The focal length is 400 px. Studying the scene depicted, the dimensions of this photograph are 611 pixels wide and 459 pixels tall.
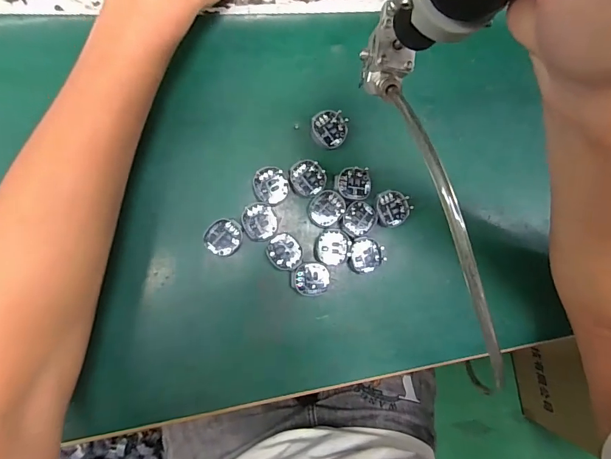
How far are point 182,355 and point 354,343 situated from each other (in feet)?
0.42

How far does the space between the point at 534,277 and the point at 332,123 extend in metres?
0.21

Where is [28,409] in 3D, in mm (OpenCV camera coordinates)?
(-136, 89, 209)

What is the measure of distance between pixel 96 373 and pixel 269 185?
0.18 meters

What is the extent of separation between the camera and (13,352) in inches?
8.09

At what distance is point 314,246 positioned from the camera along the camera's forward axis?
301mm

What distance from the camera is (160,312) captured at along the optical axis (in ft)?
0.97

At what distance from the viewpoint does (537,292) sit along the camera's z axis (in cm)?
31.8

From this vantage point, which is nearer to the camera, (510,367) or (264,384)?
(264,384)

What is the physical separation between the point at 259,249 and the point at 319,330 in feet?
0.25

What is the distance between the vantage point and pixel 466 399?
3.747 ft

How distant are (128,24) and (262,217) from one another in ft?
0.47

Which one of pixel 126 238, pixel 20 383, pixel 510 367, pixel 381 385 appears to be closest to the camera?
pixel 20 383

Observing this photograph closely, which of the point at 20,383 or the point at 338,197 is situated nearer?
the point at 20,383

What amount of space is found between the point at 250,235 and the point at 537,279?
0.780ft

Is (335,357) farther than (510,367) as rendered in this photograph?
No

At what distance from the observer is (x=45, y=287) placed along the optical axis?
0.22 m

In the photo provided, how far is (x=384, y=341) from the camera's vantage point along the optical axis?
0.31 meters

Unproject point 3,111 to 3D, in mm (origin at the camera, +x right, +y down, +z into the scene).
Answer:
(-211, -83, 300)

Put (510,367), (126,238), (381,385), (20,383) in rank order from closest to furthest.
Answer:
(20,383) → (126,238) → (381,385) → (510,367)

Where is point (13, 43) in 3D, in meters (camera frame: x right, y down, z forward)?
(-0.199, -0.128, 0.293)

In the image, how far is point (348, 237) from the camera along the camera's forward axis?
0.30 meters

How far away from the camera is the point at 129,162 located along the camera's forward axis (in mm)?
257
